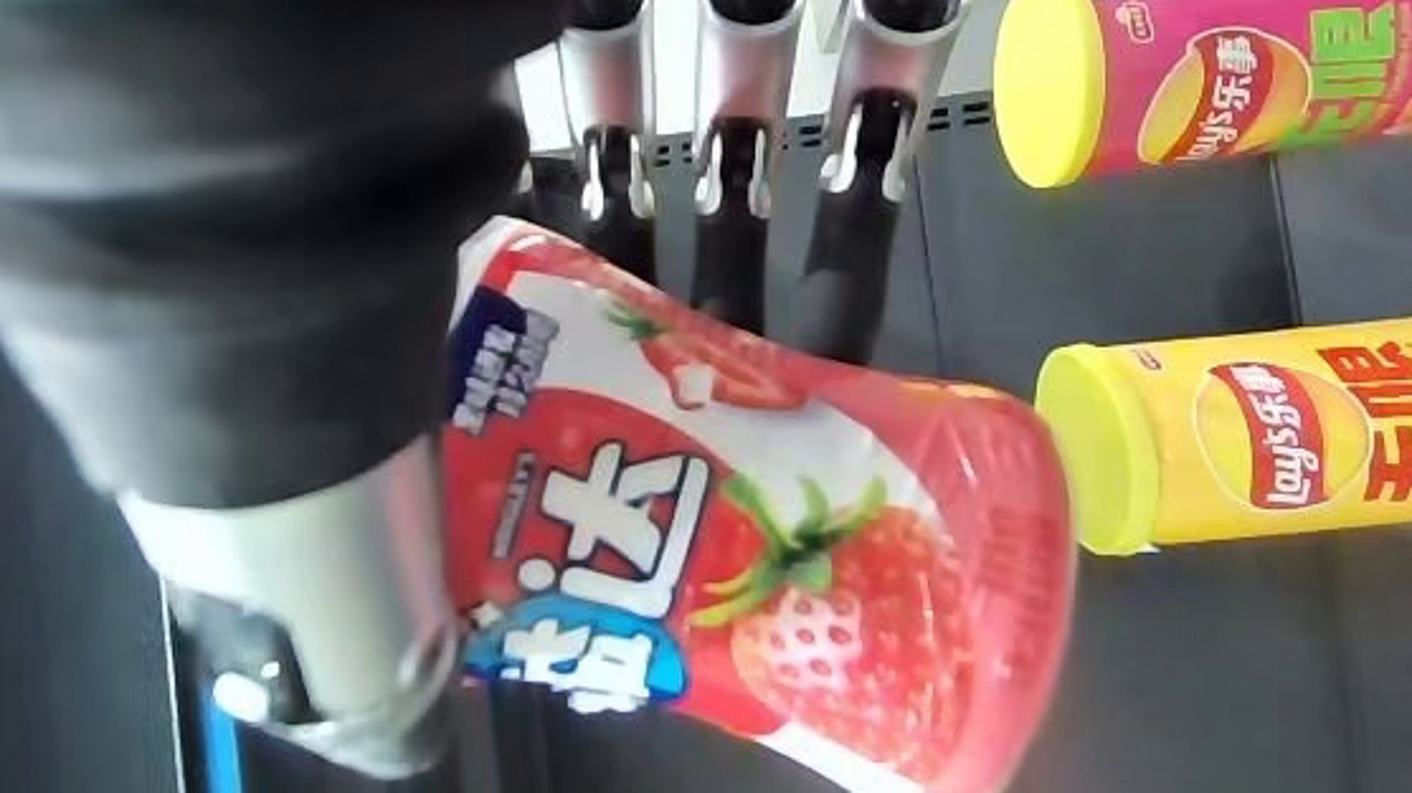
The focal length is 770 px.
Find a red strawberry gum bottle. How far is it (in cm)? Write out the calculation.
Pixel: (721, 528)
Opposite edges: (674, 707), (797, 355)
Size in the image = √((797 − 674)² + (707 − 355)²) = 373 px
Physical size ≈ 4.9 cm
Depth = focal length × physical size / size in the image = 770 × 4.9 / 373 = 10.1 cm
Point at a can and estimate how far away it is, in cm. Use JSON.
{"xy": [1256, 54], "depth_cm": 24.3}
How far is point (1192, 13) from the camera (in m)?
0.24
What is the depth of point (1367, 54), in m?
0.24
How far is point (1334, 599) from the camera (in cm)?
41.2
